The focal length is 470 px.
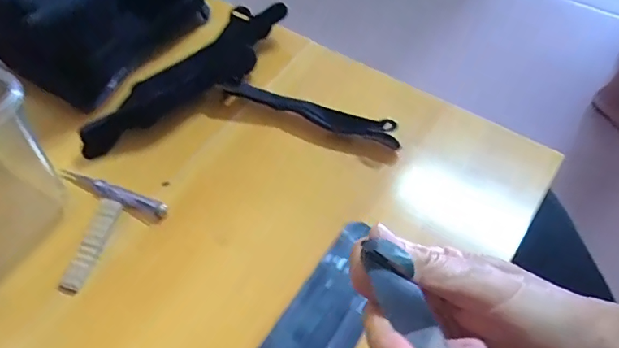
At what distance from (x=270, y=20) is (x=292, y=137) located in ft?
0.52

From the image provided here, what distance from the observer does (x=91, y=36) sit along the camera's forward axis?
1.660ft

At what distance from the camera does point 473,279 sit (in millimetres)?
217

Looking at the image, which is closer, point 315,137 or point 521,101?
point 315,137

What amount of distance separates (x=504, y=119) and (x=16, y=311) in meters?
1.78

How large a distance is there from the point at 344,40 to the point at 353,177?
1687 millimetres

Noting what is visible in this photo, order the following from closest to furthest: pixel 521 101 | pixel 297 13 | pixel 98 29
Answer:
pixel 98 29 → pixel 521 101 → pixel 297 13

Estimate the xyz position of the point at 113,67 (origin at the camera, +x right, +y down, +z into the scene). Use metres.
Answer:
(-0.220, -0.120, 0.528)

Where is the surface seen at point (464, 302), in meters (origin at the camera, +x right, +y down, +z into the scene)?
(0.072, 0.060, 0.220)

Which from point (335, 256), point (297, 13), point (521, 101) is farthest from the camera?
point (297, 13)

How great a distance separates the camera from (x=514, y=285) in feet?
0.72

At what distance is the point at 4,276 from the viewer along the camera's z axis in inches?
16.98

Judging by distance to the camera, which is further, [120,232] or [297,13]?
[297,13]

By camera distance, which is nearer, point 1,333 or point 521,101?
point 1,333

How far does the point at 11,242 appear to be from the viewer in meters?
0.44

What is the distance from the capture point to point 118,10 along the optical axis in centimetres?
50.6

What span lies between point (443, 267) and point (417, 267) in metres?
0.01

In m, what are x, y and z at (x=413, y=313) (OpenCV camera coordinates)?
(0.046, 0.061, 0.206)

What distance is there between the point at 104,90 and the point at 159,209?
188mm

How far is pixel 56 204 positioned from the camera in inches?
17.79

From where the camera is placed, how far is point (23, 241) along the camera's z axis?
44.0 cm

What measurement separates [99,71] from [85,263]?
227 mm

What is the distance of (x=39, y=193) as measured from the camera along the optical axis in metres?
0.45
